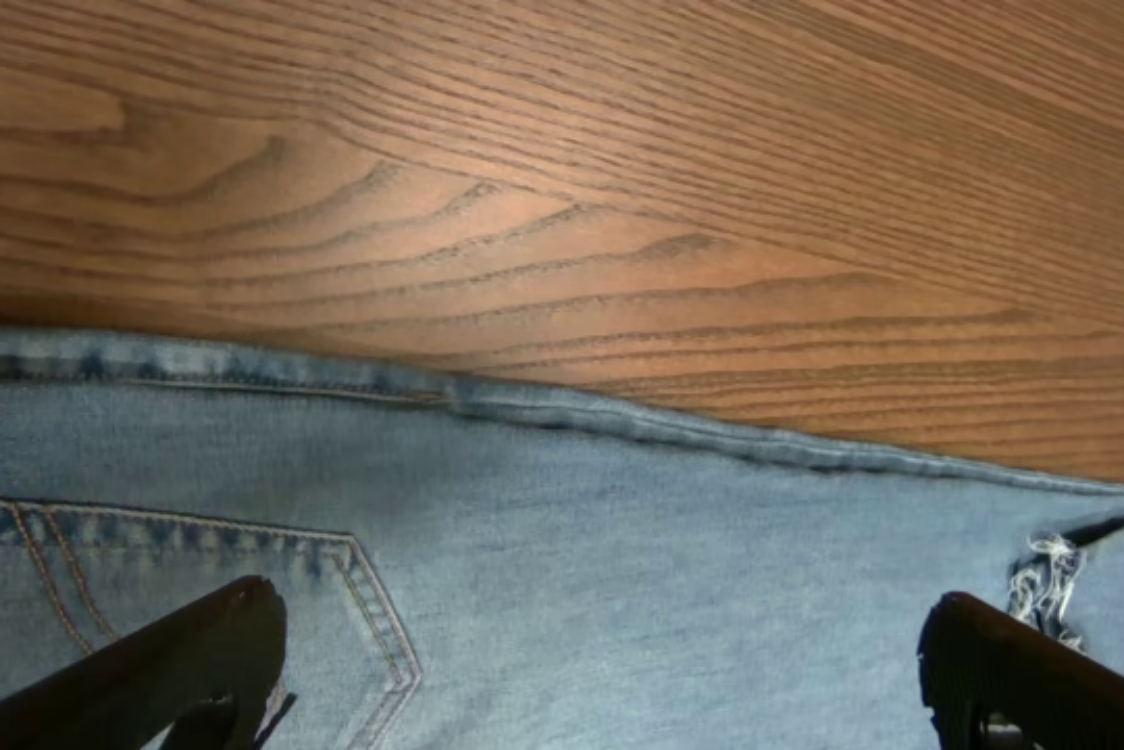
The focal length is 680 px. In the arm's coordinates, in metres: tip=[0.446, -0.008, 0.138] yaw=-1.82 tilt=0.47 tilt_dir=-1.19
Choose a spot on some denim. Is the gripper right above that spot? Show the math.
Denim: at (585, 571)
Going straight down, the gripper lands at: (437, 400)
Error right in the picture: about 0.054 m
Error up in the picture: about -0.072 m
Picture right, in the arm's axes = (cos(yaw), sin(yaw)) = (cos(-1.82), sin(-1.82)) = (-0.247, -0.969)
Picture up, in the arm's axes = (-sin(yaw), cos(yaw)) = (0.969, -0.247)
Move = error right * picture right + error up * picture up = 0.054 * (-0.247, -0.969) + (-0.072) * (0.969, -0.247) = (-0.083, -0.035) m
Goal = tip + move = (0.446, -0.008) + (-0.083, -0.035) = (0.363, -0.043) m
Distance to move = sqrt((-0.083)^2 + (-0.035)^2) = 0.090 m
Lined up (within 0.02 m)? 0.090 >= 0.02, so no
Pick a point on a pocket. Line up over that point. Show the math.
Pocket: at (67, 571)
Going straight down, the gripper lands at: (437, 400)
Error right in the picture: about -0.109 m
Error up in the picture: about -0.043 m
Picture right, in the arm's axes = (cos(yaw), sin(yaw)) = (cos(-1.82), sin(-1.82)) = (-0.247, -0.969)
Picture up, in the arm's axes = (-sin(yaw), cos(yaw)) = (0.969, -0.247)
Move = error right * picture right + error up * picture up = -0.109 * (-0.247, -0.969) + (-0.043) * (0.969, -0.247) = (-0.015, 0.116) m
Goal = tip + move = (0.446, -0.008) + (-0.015, 0.116) = (0.431, 0.108) m
Distance to move = sqrt((-0.015)^2 + 0.116^2) = 0.117 m
Lined up before the move (within 0.02 m)? 0.117 >= 0.02, so no
